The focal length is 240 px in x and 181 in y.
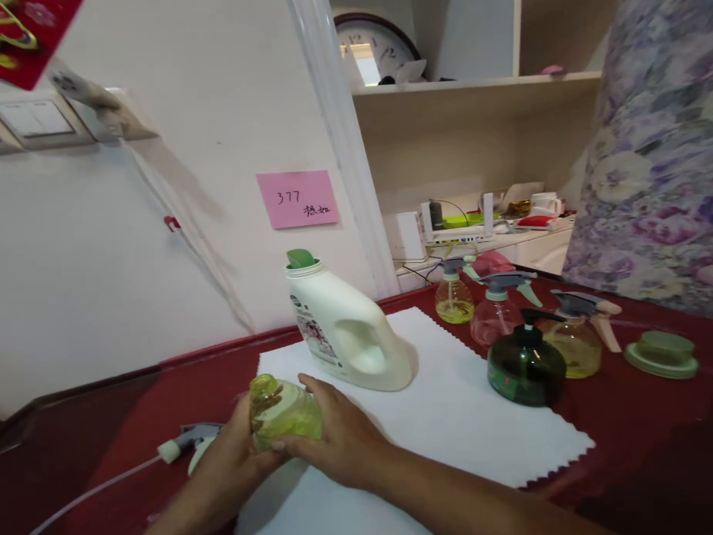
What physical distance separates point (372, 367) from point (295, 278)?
0.209 metres

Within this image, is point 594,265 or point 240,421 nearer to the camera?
point 240,421

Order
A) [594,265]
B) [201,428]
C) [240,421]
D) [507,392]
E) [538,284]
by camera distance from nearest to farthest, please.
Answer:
[240,421] < [507,392] < [201,428] < [594,265] < [538,284]

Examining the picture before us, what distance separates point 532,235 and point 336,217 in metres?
0.644

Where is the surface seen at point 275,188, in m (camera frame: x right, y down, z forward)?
(-0.158, -0.203, 0.476)

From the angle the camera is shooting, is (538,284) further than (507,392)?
Yes

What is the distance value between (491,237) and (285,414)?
768 millimetres

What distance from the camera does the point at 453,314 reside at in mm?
514

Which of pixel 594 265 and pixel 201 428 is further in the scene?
pixel 594 265

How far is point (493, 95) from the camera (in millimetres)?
952

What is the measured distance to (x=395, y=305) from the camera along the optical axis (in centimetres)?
61.1

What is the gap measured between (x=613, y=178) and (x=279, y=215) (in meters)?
0.636

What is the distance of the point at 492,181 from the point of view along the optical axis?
3.463 ft

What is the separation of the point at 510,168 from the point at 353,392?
129.8cm

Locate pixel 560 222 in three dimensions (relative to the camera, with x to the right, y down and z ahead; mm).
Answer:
(645, -190, 753)

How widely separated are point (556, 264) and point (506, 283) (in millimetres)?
665

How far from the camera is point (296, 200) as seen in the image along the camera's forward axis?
0.493 metres

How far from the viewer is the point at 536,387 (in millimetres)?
301

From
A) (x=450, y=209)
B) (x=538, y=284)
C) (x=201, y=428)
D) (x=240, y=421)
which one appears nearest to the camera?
(x=240, y=421)

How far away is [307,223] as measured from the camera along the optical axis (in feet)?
1.689

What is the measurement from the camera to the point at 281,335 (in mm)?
613

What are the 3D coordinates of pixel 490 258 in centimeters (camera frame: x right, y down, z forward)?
(38.6, -3.5, 69.0)

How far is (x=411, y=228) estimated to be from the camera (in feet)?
2.037
